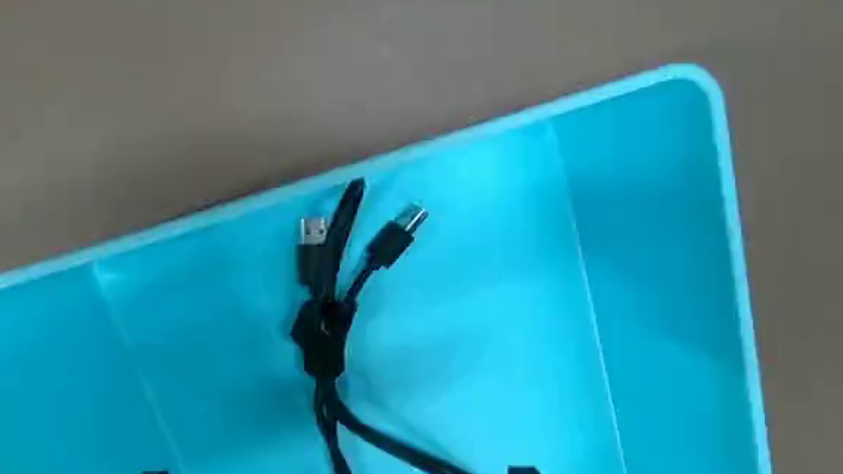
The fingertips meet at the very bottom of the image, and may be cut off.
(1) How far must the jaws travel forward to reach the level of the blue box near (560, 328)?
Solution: About 13.3 cm along the axis.
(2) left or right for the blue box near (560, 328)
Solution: I'm going with right.
